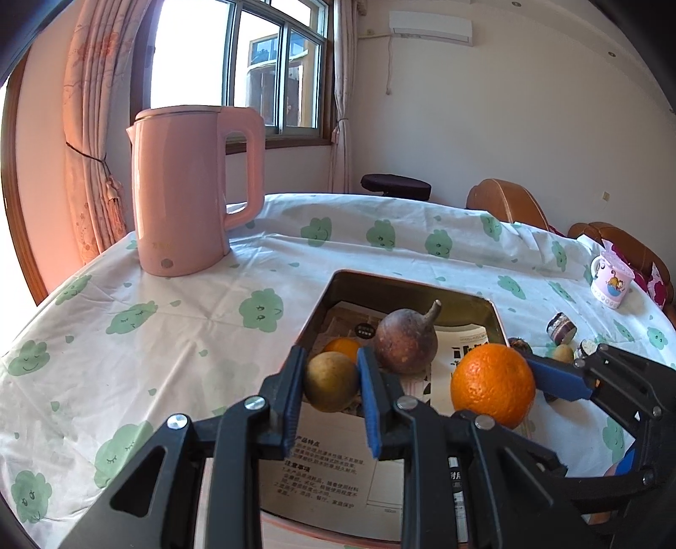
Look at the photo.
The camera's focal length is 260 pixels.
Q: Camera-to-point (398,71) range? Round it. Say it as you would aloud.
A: one hundred seventy-four centimetres
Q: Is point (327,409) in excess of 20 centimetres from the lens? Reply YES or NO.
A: NO
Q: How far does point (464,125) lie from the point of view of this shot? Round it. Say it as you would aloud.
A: one hundred seventy-nine centimetres
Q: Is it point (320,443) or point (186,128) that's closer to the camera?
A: point (320,443)
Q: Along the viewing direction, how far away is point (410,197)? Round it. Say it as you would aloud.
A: one hundred ninety-one centimetres
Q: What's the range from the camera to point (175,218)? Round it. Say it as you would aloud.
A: twenty-six centimetres
